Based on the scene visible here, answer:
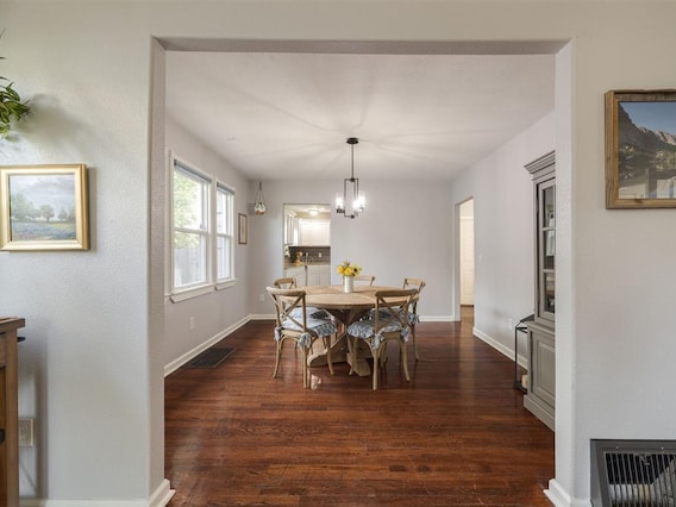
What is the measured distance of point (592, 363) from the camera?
4.74 feet

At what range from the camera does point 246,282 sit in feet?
18.8

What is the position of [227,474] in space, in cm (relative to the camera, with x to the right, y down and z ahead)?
(-60, 121, 178)

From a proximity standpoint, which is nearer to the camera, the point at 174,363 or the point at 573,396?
the point at 573,396

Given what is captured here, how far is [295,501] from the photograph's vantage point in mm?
1574

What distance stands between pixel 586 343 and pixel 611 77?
1.23 meters

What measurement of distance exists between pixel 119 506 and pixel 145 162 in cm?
158

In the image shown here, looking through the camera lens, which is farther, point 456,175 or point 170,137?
point 456,175

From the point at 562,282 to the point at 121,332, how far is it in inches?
82.2

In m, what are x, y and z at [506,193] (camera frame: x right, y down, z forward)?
(2.01, -0.71, 3.72)

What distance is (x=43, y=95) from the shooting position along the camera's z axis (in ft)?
5.03

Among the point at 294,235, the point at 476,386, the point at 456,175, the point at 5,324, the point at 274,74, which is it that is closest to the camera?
the point at 5,324

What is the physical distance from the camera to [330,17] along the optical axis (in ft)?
4.88

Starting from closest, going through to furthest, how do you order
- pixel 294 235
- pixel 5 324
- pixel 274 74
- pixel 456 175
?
pixel 5 324 < pixel 274 74 < pixel 456 175 < pixel 294 235

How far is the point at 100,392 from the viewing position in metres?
1.52

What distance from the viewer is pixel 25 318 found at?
1.53m

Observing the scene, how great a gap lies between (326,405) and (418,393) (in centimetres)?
80

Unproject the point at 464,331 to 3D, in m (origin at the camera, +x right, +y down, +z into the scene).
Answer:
(1.98, 1.21, 4.90)

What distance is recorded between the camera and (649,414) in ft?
4.73

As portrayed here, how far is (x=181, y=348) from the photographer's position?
3.48m

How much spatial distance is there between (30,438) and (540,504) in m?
2.43

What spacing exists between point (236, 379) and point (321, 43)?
2.84 meters

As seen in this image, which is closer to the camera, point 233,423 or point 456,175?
point 233,423
